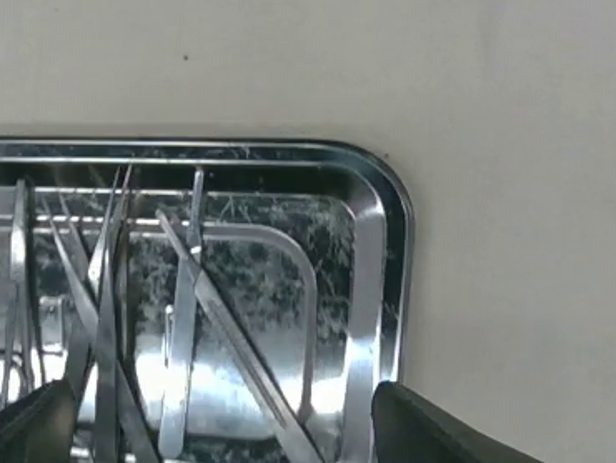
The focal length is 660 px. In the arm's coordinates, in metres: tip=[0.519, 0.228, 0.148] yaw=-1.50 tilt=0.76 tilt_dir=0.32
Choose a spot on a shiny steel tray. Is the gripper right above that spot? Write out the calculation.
Shiny steel tray: at (305, 219)
Going straight down, the gripper lands at: (294, 318)
Error right in the picture ≈ 0.005 m
Error up in the picture ≈ 0.040 m
Picture right, in the arm's axes = (cos(yaw), sin(yaw)) = (cos(-1.50), sin(-1.50)) = (0.071, -0.997)
Picture up, in the arm's axes = (-sin(yaw), cos(yaw)) = (0.997, 0.071)
Move = error right × picture right + error up × picture up = 0.005 × (0.071, -0.997) + 0.040 × (0.997, 0.071) = (0.040, -0.002) m
Target = tip + move = (0.519, 0.228) + (0.040, -0.002) = (0.559, 0.226) m
Length of the move = √(0.040² + (-0.002)²) = 0.040 m
Lined up (within 0.02 m)? 0.040 ≥ 0.02, so no
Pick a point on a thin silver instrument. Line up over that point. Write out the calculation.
Thin silver instrument: at (298, 447)
Going straight down, the gripper lands at: (294, 318)
Error right in the picture ≈ 0.003 m
Error up in the picture ≈ -0.054 m
Picture right, in the arm's axes = (cos(yaw), sin(yaw)) = (cos(-1.50), sin(-1.50)) = (0.071, -0.997)
Picture up, in the arm's axes = (-sin(yaw), cos(yaw)) = (0.997, 0.071)
Move = error right × picture right + error up × picture up = 0.003 × (0.071, -0.997) + (-0.054) × (0.997, 0.071) = (-0.054, -0.007) m
Target = tip + move = (0.519, 0.228) + (-0.054, -0.007) = (0.465, 0.221) m
Length of the move = √((-0.054)² + (-0.007)²) = 0.054 m
Already lined up (within 0.02 m)? 0.054 ≥ 0.02, so no
